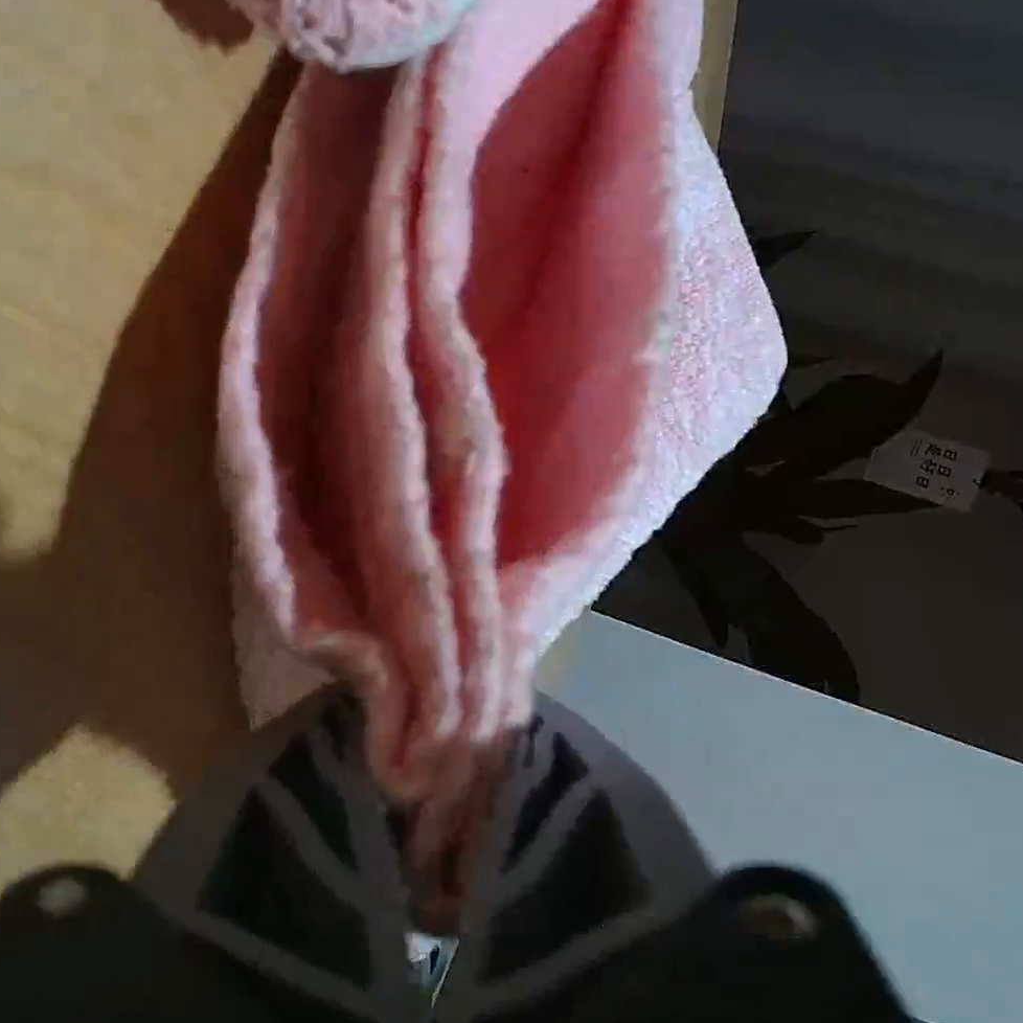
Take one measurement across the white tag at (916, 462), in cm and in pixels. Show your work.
Physical size ≈ 12.1 cm
Endpoints: (877, 449), (980, 485)
Apparent size = √((980 − 877)² + (485 − 449)²) = 109 px
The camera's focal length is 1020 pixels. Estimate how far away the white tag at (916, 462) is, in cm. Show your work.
Depth = focal length × physical size ÷ apparent size = 1020 × 12.1 ÷ 109 = 113.2 cm
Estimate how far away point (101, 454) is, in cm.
10.6
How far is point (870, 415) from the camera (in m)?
1.11
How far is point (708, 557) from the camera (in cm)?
120.5
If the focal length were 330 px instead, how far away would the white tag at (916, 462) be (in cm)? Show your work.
Depth = focal length × physical size ÷ apparent size = 330 × 12.1 ÷ 109 = 36.6 cm
